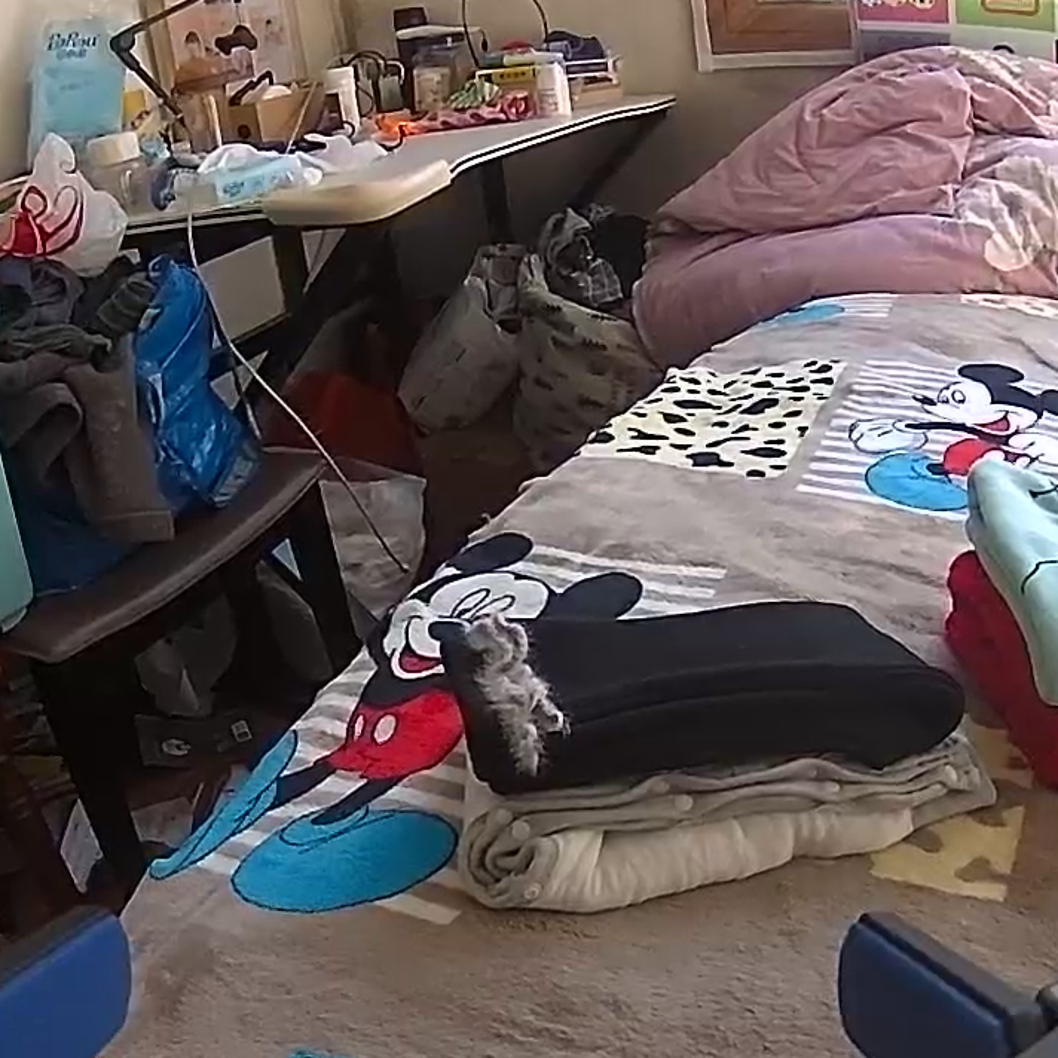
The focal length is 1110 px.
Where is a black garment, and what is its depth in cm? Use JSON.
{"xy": [789, 676], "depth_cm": 49.2}
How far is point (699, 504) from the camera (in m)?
0.811
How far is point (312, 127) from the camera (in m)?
1.639
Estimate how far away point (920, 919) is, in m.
0.449
